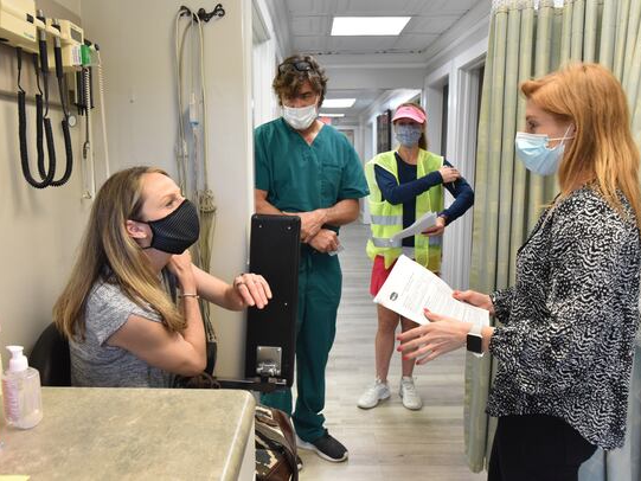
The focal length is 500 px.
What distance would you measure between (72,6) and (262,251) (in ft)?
3.31

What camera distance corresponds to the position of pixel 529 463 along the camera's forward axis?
3.87ft

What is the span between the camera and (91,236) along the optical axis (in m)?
1.28

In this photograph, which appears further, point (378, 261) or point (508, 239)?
point (378, 261)

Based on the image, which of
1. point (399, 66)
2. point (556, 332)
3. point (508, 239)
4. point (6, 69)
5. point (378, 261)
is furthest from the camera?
point (399, 66)

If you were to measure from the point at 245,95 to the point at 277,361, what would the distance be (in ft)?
3.17

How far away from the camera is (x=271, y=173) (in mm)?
2077

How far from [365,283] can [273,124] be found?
137 inches

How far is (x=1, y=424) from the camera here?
0.83m

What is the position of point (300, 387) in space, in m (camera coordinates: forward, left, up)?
(2.18, 0.09, -0.65)

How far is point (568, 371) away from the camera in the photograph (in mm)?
1045

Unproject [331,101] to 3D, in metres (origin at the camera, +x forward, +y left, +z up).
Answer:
(9.00, -0.19, 2.52)

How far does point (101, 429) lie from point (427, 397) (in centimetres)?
227

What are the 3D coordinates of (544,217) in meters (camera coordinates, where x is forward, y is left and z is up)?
(1.17, -0.52, 0.05)

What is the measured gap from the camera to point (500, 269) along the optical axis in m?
1.94

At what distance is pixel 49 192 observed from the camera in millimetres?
1436

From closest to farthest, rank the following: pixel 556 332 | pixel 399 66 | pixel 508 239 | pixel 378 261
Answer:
pixel 556 332 < pixel 508 239 < pixel 378 261 < pixel 399 66

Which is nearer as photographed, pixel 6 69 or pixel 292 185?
pixel 6 69

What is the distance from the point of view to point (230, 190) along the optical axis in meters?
1.78

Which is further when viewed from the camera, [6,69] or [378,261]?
[378,261]

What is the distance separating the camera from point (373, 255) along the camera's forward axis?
8.88 ft

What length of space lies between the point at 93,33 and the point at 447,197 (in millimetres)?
3400

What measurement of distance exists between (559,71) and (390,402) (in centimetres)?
203
